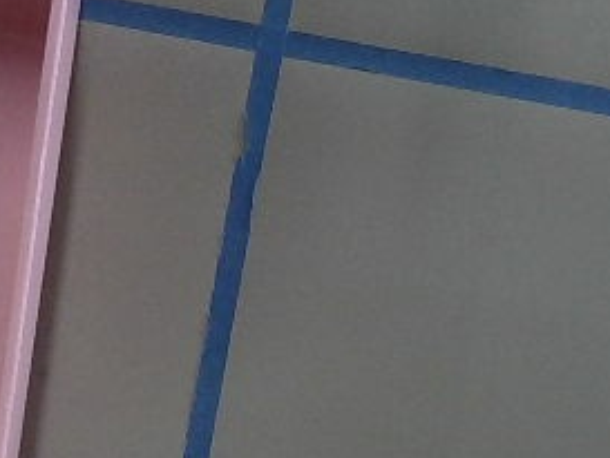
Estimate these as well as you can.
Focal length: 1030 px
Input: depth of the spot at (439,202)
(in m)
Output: It's about 0.405 metres away.
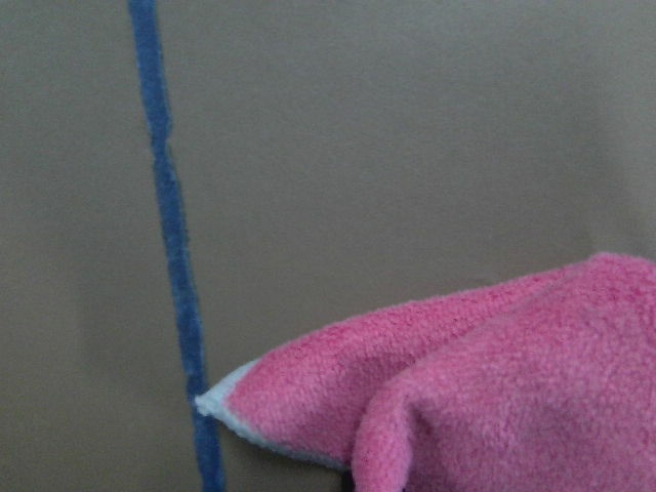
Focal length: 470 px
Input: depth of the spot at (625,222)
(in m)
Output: It's about 0.154 metres away.
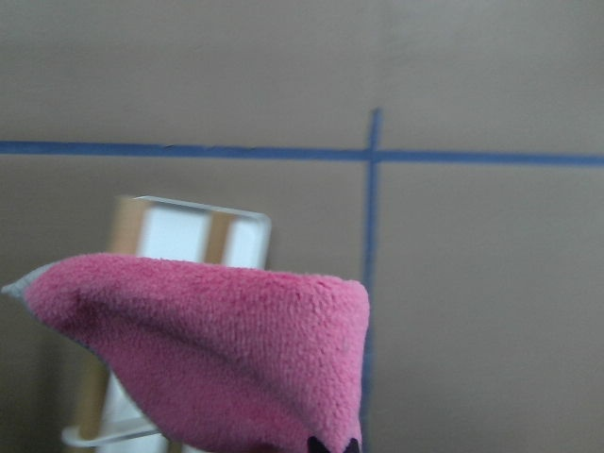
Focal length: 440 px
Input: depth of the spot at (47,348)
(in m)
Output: It's about 0.338 metres away.
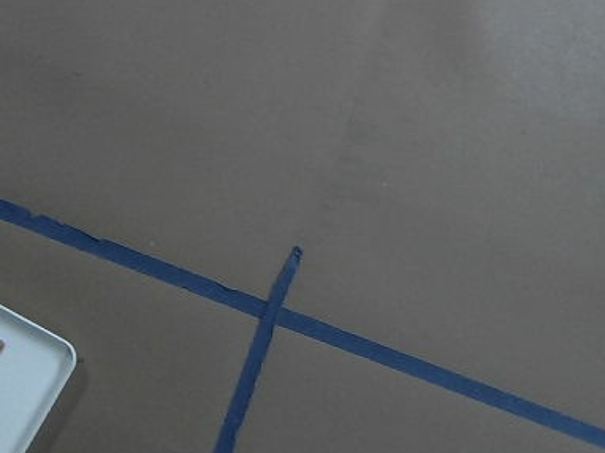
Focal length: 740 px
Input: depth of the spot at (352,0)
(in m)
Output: It's about 0.423 metres away.
